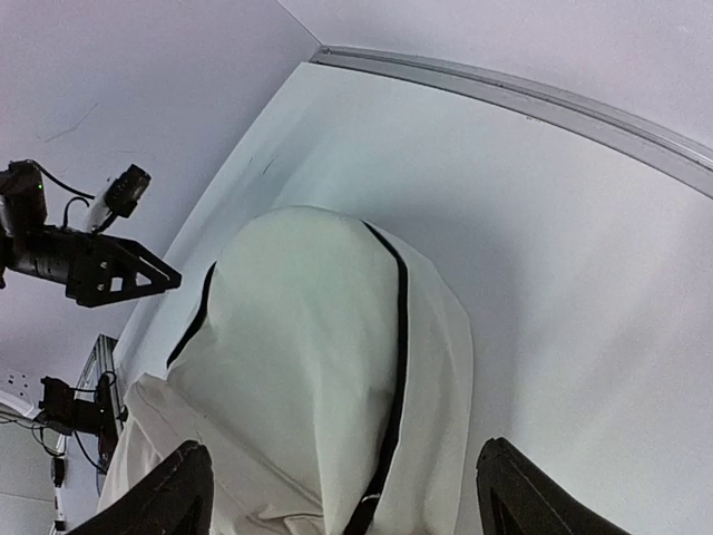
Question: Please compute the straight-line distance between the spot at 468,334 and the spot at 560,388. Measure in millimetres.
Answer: 75 millimetres

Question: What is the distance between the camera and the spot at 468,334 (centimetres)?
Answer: 25.6 centimetres

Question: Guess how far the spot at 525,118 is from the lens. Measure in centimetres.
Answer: 29.8 centimetres

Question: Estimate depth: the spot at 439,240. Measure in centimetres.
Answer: 31.4 centimetres

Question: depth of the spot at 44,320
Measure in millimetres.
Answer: 617 millimetres

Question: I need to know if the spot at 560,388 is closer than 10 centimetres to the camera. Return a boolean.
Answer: False

